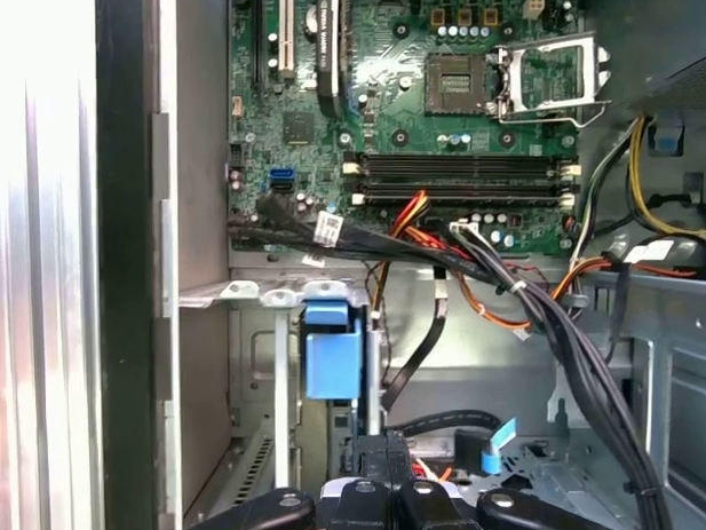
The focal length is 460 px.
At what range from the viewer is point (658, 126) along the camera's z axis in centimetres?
32.3

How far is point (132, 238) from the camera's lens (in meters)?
0.164

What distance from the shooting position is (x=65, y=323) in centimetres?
34.1

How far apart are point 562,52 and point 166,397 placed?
12.69 inches

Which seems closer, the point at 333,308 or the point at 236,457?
the point at 333,308

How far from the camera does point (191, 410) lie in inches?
9.69

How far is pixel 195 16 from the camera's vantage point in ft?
0.834

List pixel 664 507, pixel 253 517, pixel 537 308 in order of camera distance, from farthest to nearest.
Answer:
pixel 537 308 > pixel 664 507 > pixel 253 517

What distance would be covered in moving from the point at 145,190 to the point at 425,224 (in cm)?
18.6

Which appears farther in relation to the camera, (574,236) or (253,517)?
(574,236)

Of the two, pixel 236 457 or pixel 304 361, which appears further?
pixel 236 457

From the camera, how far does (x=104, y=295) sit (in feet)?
0.538

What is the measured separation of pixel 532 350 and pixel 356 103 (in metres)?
0.223

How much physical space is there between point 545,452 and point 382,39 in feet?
1.059

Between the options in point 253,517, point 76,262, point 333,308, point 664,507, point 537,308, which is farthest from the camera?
point 76,262

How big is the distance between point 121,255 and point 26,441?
28.4 centimetres

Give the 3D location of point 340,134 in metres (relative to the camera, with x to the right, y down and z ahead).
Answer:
(-0.009, -0.091, 0.318)

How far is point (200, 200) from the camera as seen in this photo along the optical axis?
0.269 meters

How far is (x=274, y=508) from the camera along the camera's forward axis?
4.02 inches

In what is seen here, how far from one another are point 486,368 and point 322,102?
0.223m

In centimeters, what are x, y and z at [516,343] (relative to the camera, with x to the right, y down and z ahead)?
(12.3, 5.9, 34.0)

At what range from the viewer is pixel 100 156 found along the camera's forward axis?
162 mm

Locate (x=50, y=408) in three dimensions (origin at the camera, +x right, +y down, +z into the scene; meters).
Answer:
(-0.231, 0.110, 0.344)
